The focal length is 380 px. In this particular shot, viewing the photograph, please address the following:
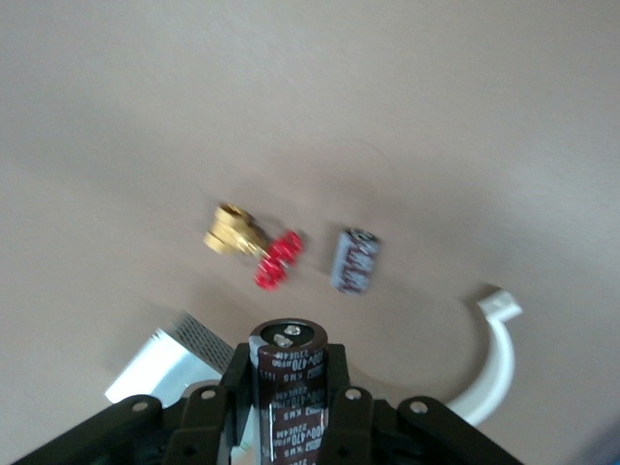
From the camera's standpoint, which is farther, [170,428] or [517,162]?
[517,162]

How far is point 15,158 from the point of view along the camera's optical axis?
1.042ft

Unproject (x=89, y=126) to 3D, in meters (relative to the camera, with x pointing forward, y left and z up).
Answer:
(0.305, 0.183, 0.090)

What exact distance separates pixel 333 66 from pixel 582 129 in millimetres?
192

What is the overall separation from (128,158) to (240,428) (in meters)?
0.26

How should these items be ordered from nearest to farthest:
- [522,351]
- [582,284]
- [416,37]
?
[416,37] → [582,284] → [522,351]

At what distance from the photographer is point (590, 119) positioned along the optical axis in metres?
0.28

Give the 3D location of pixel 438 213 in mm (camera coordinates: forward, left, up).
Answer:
(306, -102, 19)

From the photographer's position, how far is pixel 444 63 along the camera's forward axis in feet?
0.89

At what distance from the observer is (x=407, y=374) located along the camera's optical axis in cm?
35.4

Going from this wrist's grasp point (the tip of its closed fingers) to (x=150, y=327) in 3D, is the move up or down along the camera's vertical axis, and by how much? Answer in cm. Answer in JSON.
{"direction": "down", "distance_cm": 2.6}

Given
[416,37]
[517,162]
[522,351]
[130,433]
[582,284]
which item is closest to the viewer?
[130,433]

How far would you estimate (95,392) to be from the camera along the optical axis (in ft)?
1.28

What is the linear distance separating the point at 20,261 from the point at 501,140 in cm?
43.2

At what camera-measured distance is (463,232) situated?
0.31 metres

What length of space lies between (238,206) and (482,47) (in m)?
0.22

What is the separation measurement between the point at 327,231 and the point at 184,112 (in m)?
0.15

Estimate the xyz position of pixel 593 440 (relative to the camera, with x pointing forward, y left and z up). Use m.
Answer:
(0.361, -0.271, -0.197)

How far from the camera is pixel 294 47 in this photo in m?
0.28

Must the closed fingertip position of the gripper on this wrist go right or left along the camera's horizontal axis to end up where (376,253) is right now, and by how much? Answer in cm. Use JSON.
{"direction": "right", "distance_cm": 6.4}

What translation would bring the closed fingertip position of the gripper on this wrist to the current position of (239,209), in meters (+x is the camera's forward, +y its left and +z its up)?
(0.149, 0.051, 0.085)

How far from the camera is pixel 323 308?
340 mm

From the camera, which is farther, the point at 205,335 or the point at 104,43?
the point at 205,335

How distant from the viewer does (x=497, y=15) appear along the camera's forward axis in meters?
0.26

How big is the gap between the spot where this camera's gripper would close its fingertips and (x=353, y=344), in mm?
194

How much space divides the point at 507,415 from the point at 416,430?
1.072ft

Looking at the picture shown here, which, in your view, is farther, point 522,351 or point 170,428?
point 522,351
